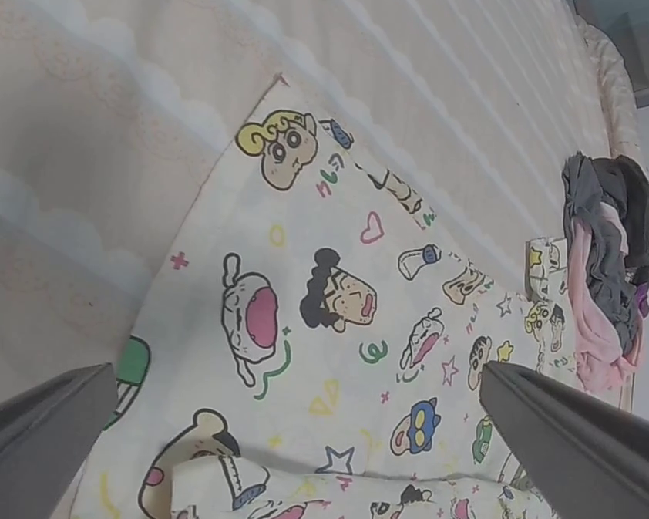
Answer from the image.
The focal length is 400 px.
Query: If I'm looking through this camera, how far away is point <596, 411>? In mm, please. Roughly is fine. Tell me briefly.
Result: In camera coordinates, point <596, 411> has a depth of 66 mm.
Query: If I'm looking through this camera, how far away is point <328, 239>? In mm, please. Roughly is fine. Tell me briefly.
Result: In camera coordinates, point <328, 239> has a depth of 228 mm.
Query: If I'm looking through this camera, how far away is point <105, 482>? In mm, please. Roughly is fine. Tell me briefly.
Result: In camera coordinates, point <105, 482> has a depth of 136 mm.
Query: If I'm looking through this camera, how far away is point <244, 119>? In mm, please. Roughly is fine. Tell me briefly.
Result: In camera coordinates, point <244, 119> has a depth of 188 mm.
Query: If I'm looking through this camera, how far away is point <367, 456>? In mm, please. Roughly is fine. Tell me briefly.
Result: In camera coordinates, point <367, 456> has a depth of 243 mm.
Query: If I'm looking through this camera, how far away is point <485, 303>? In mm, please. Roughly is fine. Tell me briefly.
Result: In camera coordinates, point <485, 303> has a depth of 359 mm.
